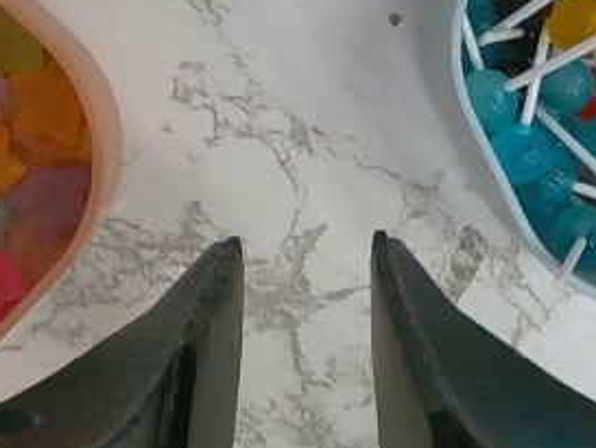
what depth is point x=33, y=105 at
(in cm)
20.9 cm

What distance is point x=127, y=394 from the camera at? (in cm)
8.4 cm

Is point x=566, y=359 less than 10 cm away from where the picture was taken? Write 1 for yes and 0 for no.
0

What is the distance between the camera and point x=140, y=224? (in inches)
9.2 in

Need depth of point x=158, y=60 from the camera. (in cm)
22.4 cm

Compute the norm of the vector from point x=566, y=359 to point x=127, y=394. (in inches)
7.4 in

